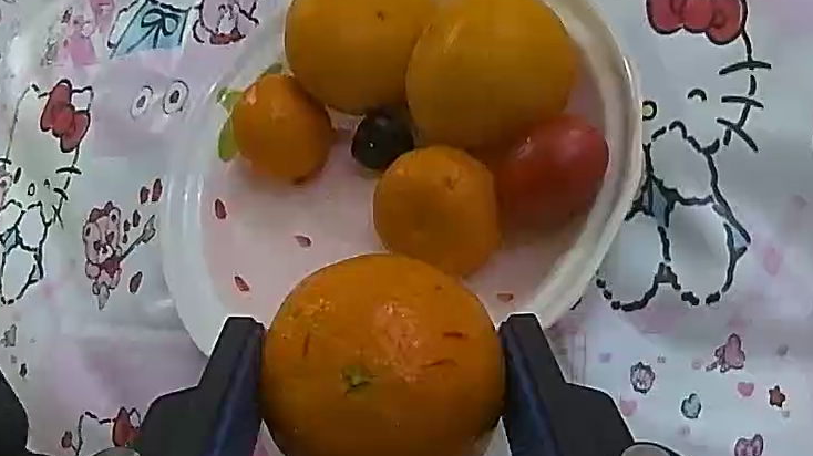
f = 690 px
Input: In a nearest-first ordering of the red tomato near (x=547, y=178) and the tangerine near (x=381, y=353) by distance from the camera, would placing the tangerine near (x=381, y=353) first be correct or wrong? Format: JSON
Output: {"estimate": "correct"}
Input: Which direction would be a mistaken instruction for sliding from the tangerine near (x=381, y=353) over to the red tomato near (x=547, y=178) in this image, right or left? Format: JSON
Output: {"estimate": "left"}
Input: A gripper sweeps horizontally across the image from the left edge to the right edge. Which does it pass first, the red tomato near (x=547, y=178) or the tangerine near (x=381, y=353)? Format: JSON
Output: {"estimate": "the tangerine"}
